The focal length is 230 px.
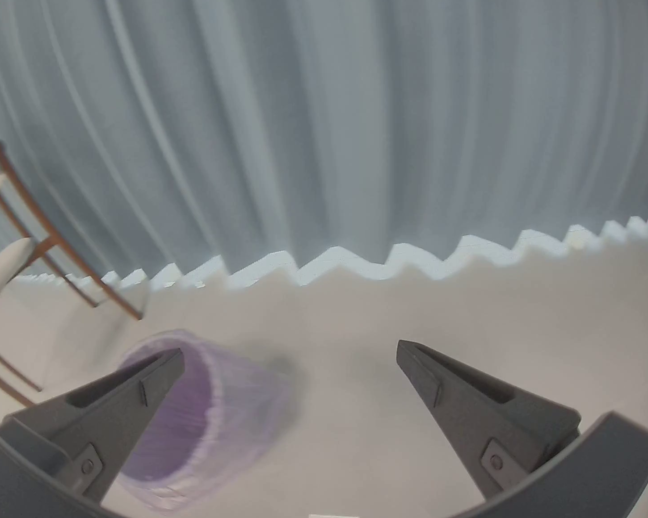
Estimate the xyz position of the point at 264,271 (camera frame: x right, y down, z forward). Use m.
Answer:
(-0.190, 0.041, 0.723)

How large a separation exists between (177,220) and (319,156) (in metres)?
0.461

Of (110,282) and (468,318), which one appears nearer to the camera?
(468,318)

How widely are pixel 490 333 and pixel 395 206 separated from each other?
370 mm

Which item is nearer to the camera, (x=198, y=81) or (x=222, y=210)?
(x=198, y=81)

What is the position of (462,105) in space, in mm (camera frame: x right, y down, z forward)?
(263, -271, 338)

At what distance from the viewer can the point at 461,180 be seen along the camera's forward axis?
0.435 metres

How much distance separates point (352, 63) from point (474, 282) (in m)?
0.581

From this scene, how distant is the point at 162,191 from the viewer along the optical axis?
527 mm

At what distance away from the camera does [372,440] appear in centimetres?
36.9

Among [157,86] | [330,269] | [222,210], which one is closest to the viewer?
[157,86]

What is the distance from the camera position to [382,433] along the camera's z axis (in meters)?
0.376

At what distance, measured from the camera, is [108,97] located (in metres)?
0.317

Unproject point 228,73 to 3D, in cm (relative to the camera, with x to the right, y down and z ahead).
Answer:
(-18.3, -37.1, 34.8)

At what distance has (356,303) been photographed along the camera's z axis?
591 millimetres

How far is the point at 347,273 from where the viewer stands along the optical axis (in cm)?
66.7

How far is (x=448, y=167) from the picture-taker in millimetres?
439

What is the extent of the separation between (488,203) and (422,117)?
30.4 centimetres

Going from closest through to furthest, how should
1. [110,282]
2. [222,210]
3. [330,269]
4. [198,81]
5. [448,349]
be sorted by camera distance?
[198,81] < [448,349] < [222,210] < [330,269] < [110,282]

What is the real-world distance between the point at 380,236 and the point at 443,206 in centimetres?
16.7

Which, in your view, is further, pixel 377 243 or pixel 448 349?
pixel 377 243

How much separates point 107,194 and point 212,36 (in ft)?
1.827

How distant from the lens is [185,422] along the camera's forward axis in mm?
332
